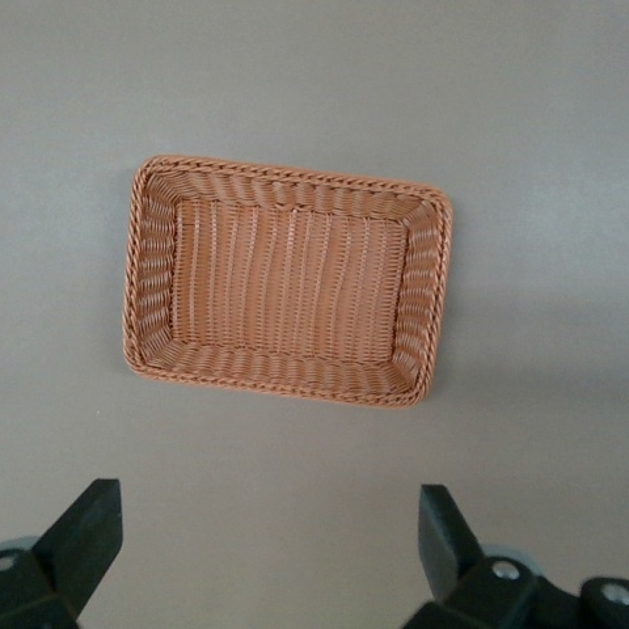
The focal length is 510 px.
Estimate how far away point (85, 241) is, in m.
0.605
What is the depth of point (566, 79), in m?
0.573
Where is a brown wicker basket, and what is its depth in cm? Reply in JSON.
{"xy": [279, 281], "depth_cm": 60.6}
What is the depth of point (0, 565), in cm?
10.3
